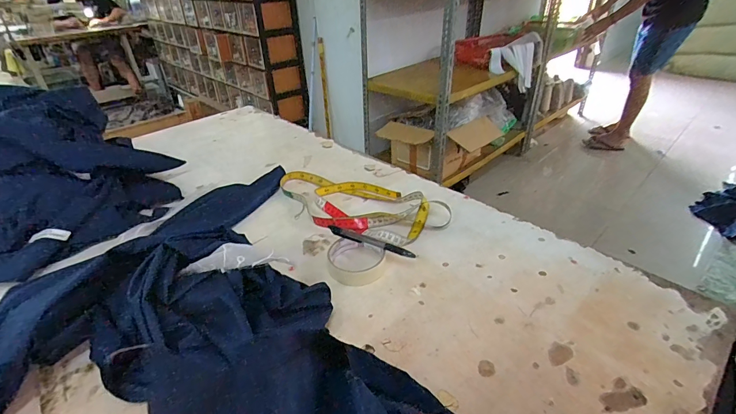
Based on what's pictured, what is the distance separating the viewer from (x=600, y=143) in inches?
94.33

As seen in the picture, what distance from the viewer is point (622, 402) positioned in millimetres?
353

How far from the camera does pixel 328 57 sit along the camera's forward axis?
1.970 meters

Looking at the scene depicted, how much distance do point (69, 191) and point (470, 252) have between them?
0.665 m

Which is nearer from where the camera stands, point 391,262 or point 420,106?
point 391,262

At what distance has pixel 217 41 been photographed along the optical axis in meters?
2.239

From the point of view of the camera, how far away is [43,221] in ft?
1.920

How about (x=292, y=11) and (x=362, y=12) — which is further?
(x=292, y=11)

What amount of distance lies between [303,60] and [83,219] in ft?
5.867

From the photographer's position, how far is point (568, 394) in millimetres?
363

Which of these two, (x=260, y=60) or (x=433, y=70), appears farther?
(x=260, y=60)

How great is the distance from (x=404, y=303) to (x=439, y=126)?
1.280 meters

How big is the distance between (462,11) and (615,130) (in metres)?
1.278

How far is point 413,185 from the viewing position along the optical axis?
2.278ft

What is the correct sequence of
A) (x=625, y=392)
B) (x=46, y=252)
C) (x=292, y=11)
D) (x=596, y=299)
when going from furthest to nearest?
(x=292, y=11) > (x=46, y=252) > (x=596, y=299) > (x=625, y=392)

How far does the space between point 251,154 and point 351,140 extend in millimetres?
1247

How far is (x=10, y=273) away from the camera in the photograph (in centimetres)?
54.4

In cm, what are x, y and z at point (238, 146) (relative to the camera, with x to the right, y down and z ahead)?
(-31.5, -14.7, 89.7)

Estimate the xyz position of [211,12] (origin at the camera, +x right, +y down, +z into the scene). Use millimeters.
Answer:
(-933, -1160, 2200)

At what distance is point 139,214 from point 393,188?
1.508ft

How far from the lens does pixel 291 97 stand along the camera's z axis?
2.260 meters

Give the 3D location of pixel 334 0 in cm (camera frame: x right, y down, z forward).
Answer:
(-16.0, -99.4, 177.8)

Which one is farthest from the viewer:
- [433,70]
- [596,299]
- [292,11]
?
[292,11]
